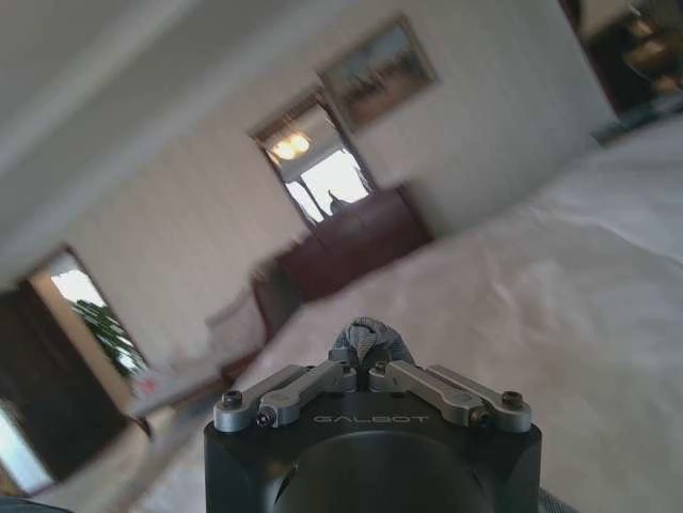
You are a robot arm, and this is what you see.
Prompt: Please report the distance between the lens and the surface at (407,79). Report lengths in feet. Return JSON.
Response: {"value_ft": 10.8}

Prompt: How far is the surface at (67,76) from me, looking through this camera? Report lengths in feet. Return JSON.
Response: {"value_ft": 8.9}

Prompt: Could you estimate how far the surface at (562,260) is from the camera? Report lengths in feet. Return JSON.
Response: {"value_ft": 2.5}

